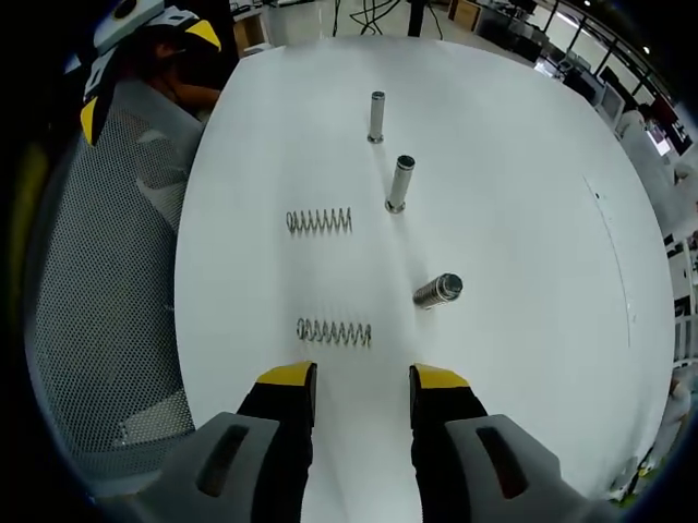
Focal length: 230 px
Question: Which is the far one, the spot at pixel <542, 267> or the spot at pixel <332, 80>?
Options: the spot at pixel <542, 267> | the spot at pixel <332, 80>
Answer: the spot at pixel <332, 80>

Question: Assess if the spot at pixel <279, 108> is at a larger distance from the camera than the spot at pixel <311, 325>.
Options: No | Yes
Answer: Yes

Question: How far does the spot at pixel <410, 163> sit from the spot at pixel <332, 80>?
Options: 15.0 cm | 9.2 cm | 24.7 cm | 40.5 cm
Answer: 24.7 cm

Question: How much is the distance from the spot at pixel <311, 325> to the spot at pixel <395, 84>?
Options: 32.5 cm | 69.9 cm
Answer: 32.5 cm

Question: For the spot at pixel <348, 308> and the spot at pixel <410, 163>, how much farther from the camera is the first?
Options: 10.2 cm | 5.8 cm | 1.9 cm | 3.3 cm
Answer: 3.3 cm

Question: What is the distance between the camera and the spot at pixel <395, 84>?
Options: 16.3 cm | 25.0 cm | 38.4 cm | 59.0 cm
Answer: 25.0 cm

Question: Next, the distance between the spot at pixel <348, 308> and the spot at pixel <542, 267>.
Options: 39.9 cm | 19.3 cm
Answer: 19.3 cm

